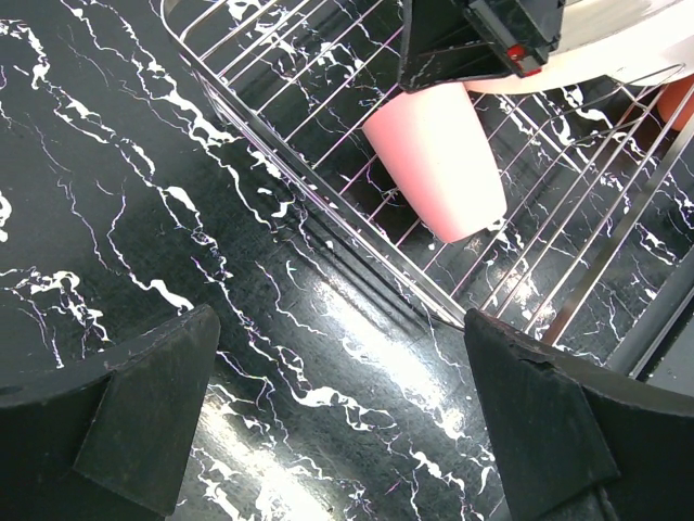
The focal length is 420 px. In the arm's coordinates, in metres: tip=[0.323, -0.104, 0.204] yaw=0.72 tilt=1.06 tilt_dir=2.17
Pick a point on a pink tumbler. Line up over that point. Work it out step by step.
Pink tumbler: at (425, 135)
Where the gripper would land: (293, 330)
Offset right in the image ≈ 0.074 m
Offset up in the image ≈ 0.128 m
Image right, in the arm's axes = (cos(yaw), sin(yaw)) = (cos(0.72), sin(0.72)) = (0.752, 0.659)
Image up, in the arm's axes = (-sin(yaw), cos(yaw)) = (-0.659, 0.752)
Move = offset right * image right + offset up * image up = 0.074 * (0.752, 0.659) + 0.128 * (-0.659, 0.752) = (-0.029, 0.145) m
New position = tip + move = (0.323, -0.104) + (-0.029, 0.145) = (0.294, 0.041) m
Distance to move = sqrt((-0.029)^2 + 0.145^2) = 0.148 m
Already lined up (within 0.02 m)? 0.148 >= 0.02, so no
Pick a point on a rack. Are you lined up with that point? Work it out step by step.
Rack: at (293, 71)
Where the gripper would land: (293, 330)
Offset right in the image ≈ -0.009 m
Offset up in the image ≈ 0.220 m
Image right, in the arm's axes = (cos(yaw), sin(yaw)) = (cos(0.72), sin(0.72)) = (0.752, 0.659)
Image up, in the arm's axes = (-sin(yaw), cos(yaw)) = (-0.659, 0.752)
Move = offset right * image right + offset up * image up = -0.009 * (0.752, 0.659) + 0.220 * (-0.659, 0.752) = (-0.152, 0.160) m
New position = tip + move = (0.323, -0.104) + (-0.152, 0.160) = (0.171, 0.056) m
Distance to move = sqrt((-0.152)^2 + 0.160^2) = 0.221 m
Lined up (within 0.02 m)? 0.221 >= 0.02, so no
